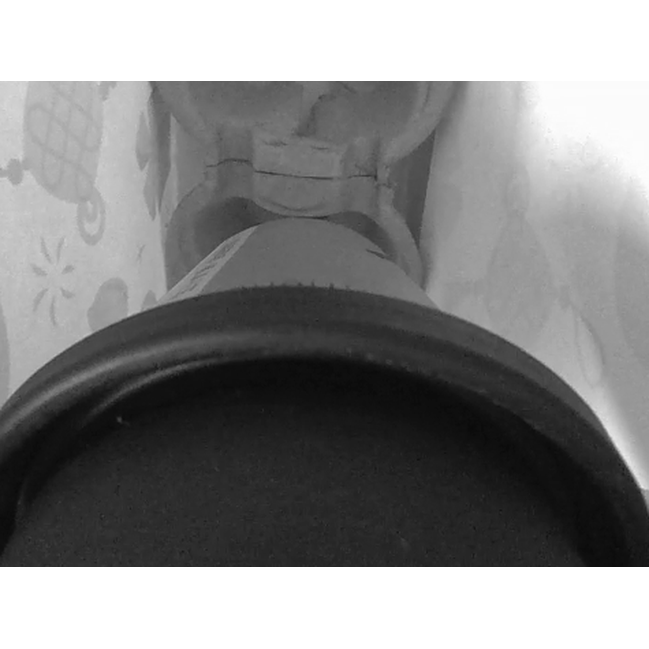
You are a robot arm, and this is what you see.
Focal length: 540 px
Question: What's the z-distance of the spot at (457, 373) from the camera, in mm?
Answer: 53 millimeters, roughly.

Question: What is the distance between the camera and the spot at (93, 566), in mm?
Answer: 45 millimeters or so.

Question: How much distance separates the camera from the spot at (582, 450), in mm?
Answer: Its depth is about 59 millimeters.

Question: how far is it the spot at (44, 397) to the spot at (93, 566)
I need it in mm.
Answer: I'd say 18 millimeters.

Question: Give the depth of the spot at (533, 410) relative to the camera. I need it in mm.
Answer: I'd say 56 millimeters.

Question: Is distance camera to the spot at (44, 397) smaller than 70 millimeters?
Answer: yes

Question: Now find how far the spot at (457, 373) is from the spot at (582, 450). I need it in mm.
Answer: 18 millimeters

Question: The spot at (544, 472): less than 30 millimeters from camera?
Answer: no

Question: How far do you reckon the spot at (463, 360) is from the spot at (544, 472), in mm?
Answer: Roughly 22 millimeters.

